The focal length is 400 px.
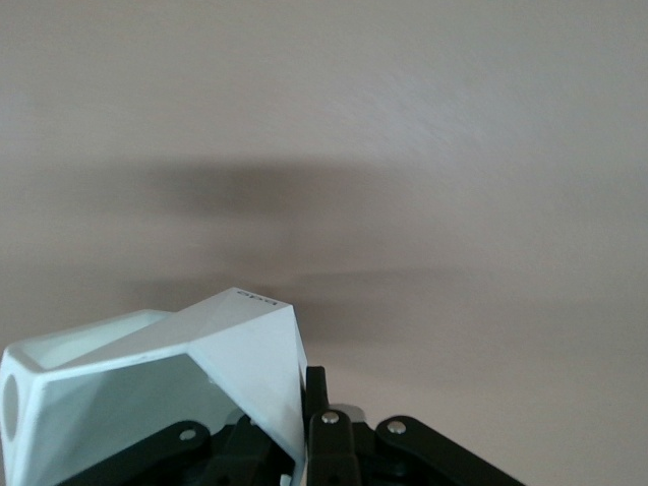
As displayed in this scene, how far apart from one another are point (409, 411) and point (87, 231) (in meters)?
0.224

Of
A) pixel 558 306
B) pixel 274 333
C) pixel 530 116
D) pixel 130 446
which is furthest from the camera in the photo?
pixel 558 306

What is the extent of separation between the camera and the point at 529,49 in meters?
0.196

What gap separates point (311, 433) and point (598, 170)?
0.202 metres

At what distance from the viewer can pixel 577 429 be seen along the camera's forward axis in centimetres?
24.4

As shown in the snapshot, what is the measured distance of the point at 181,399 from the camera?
16.7 centimetres

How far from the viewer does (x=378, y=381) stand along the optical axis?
0.243 meters

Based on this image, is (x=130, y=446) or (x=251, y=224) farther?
(x=251, y=224)

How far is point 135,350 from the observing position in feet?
0.416

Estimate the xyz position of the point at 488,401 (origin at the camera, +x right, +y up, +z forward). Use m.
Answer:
(0.103, -0.099, 0.242)

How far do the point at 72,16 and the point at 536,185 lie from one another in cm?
26.0

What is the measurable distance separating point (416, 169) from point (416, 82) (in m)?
0.044

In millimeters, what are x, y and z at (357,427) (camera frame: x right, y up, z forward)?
(10, -57, 120)

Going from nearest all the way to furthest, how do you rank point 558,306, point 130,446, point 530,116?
point 130,446 → point 530,116 → point 558,306

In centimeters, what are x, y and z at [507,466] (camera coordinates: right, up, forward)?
(11.9, -14.5, 25.2)

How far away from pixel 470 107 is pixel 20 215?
0.261 meters

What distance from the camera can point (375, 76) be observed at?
203mm

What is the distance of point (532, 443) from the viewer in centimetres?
24.7

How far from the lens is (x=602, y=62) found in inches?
7.71

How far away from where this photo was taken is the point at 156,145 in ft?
0.712

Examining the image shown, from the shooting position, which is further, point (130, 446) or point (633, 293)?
point (633, 293)

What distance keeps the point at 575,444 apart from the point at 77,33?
37.6cm
